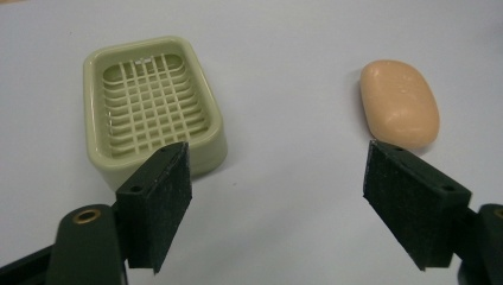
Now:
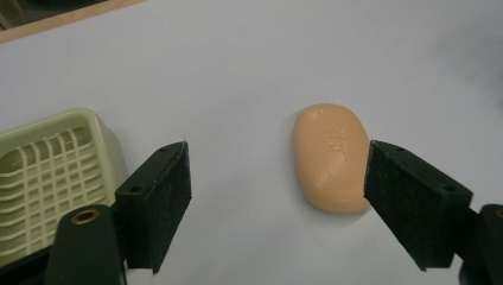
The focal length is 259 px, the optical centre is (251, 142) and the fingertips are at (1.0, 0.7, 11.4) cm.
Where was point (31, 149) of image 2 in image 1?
[130, 65]
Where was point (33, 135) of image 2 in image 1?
[133, 54]
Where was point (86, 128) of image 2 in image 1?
[179, 56]
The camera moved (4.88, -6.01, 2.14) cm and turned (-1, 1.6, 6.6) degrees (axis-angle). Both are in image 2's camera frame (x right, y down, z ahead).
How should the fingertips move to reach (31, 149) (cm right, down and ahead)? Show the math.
Match in image 1: (130, 65)
Lens distortion: small
Corrected for the turn = (130, 65) rotated by (1, -1.6, -6.6) degrees = (112, 74)
Parallax in x = 112 − 31 = 81 px
Pixels from centre = 112 − 251 = -139 px
Depth = (focal length × move right − pixels from centre × move ahead) ÷ parallax = (259 × 4.88 − (-139) × 2.14) ÷ 81 = (1263.92 − (-297.46)) ÷ 81 = 1561.38 ÷ 81 = 19.3 cm
Right of the camera ≈ -16.7 cm
Down from the camera ≈ 0.5 cm
From the fingertips = (right, down, depth) − fingertips = (-16.7, 0.5, 19.3) − (1.0, 0.7, 11.4) = (-17.7, -0.2, 7.9) cm
Would closing now pinch that exact spot? no
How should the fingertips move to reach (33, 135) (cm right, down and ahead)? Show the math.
Match in image 1: (133, 54)
Lens distortion: small
Corrected for the turn = (133, 54) rotated by (1, -1.6, -6.6) degrees = (114, 63)
Parallax in x = 114 − 33 = 81 px
Pixels from centre = 114 − 251 = -137 px
Depth = (focal length × move right − pixels from centre × move ahead) ÷ parallax = (259 × 4.88 − (-137) × 2.14) ÷ 81 = (1263.92 − (-293.18)) ÷ 81 = 1557.1 ÷ 81 = 19.2 cm
Right of the camera ≈ -16.4 cm
Down from the camera ≈ -0.5 cm
From the fingertips = (right, down, depth) − fingertips = (-16.4, -0.5, 19.2) − (1.0, 0.7, 11.4) = (-17.4, -1.2, 7.8) cm
Would closing now pinch that exact spot? no
